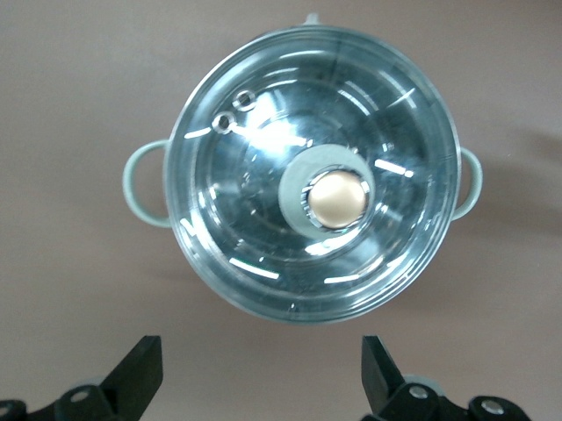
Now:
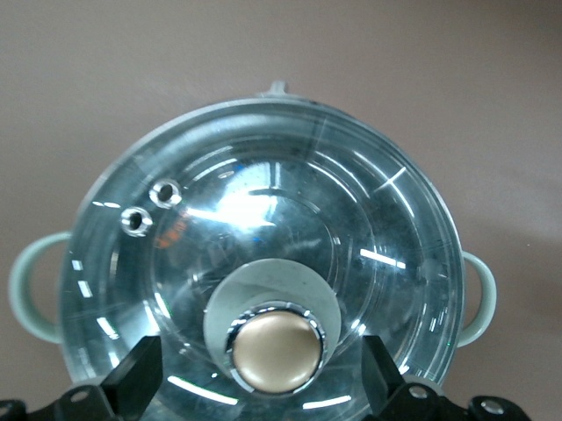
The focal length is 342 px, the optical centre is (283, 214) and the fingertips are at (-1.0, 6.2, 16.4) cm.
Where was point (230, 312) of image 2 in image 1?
[299, 182]
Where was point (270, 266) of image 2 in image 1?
[324, 149]
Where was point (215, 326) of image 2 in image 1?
[289, 193]
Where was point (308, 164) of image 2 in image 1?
[331, 87]
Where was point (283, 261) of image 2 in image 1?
[332, 146]
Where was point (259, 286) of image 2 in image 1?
[317, 164]
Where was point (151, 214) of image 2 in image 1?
[235, 116]
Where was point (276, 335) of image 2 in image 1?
[338, 186]
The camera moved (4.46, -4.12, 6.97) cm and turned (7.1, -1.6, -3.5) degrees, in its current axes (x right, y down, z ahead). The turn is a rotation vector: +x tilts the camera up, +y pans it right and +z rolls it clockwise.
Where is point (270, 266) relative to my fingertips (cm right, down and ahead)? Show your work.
Match in image 1: (324, 149)
Lens distortion: small
With the camera's turn undone = (324, 149) rotated by (-7.1, 1.6, 3.5) degrees = (336, 195)
Shift in y = 195 − 266 = -71 px
Pixels from centre = 195 − 214 = -19 px
Depth = (focal length × move down − pixels from centre × move ahead) / shift = (342 × (-4.12) − (-19) × 6.97) / (-71) = (-1409.04 − (-132.43)) / (-71) = -1276.61 / (-71) = 18.0 cm
Right of the camera = (x − centre x) × depth / focal length = (270 − 283) × 18.0 / 342 = -0.7 cm
Down from the camera = (y − centre y) × depth / focal length = (266 − 214) × 18.0 / 342 = 2.7 cm
From the fingertips = (right, down, depth) − fingertips = (-0.7, 2.7, 18.0) − (-1.0, 6.2, 16.4) = (0.3, -3.5, 1.6) cm
Between the fingers? no
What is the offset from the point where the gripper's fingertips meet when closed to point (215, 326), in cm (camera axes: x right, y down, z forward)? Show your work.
Match in image 1: (289, 193)
Lens distortion: small
With the camera's turn undone = (289, 193) rotated by (-7.1, 1.6, 3.5) degrees = (299, 236)
Shift in y = 236 − 326 = -90 px
Pixels from centre = 236 − 214 = 22 px
Depth = (focal length × move down − pixels from centre × move ahead) / shift = (342 × (-4.12) − 22 × 6.97) / (-90) = (-1409.04 − 153.34) / (-90) = -1562.38 / (-90) = 17.4 cm
Right of the camera = (x − centre x) × depth / focal length = (215 − 283) × 17.4 / 342 = -3.5 cm
Down from the camera = (y − centre y) × depth / focal length = (326 − 214) × 17.4 / 342 = 5.7 cm
From the fingertips = (right, down, depth) − fingertips = (-3.5, 5.7, 17.4) − (-1.0, 6.2, 16.4) = (-2.5, -0.5, 1.0) cm
Between the fingers? maybe
